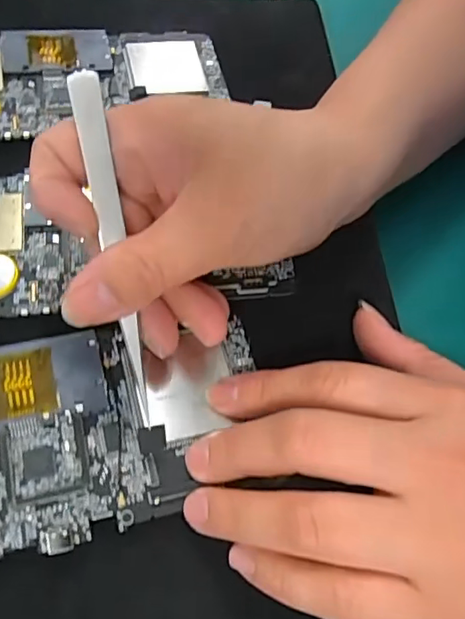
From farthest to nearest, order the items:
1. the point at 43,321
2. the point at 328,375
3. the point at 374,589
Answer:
the point at 43,321 > the point at 328,375 > the point at 374,589

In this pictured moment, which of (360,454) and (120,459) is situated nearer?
(360,454)

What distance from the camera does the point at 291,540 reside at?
0.16m

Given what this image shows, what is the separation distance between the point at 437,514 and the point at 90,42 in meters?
0.27

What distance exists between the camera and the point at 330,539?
0.16 meters

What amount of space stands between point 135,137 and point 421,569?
0.501ft

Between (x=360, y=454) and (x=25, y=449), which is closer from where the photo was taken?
(x=360, y=454)

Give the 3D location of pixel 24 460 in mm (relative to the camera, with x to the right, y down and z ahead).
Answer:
(-77, 54, 189)

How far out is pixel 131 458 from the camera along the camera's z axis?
19.7 cm

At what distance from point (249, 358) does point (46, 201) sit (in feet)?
0.34

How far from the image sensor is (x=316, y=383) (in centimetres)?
18.9

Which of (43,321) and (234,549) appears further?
(43,321)

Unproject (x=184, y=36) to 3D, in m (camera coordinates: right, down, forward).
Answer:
(-0.029, -0.159, 0.294)

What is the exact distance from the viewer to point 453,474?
0.16 meters

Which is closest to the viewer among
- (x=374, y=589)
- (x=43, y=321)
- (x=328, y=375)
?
(x=374, y=589)

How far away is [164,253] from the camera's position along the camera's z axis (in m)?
0.16

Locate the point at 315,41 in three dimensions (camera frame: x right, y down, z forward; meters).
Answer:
(0.048, -0.162, 0.314)

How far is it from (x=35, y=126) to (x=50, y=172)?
96 millimetres

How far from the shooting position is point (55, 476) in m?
0.19

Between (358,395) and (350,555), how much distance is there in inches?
1.89

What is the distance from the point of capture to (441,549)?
6.31 inches

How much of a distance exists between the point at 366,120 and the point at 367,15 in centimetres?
146.1

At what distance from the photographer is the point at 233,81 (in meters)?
0.29
